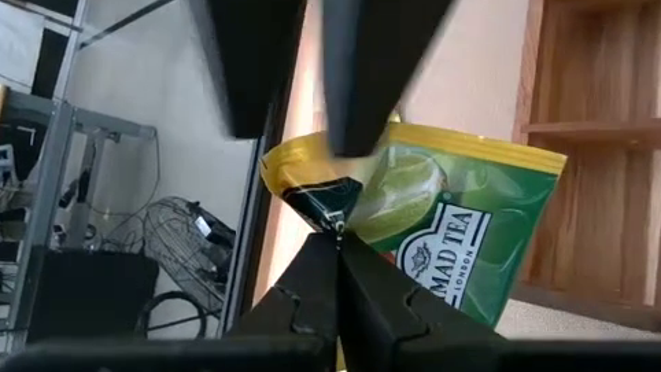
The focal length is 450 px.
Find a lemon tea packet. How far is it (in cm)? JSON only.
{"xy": [442, 199], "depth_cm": 10.4}
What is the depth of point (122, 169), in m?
2.851
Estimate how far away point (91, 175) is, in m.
2.598
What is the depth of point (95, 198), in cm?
272.2
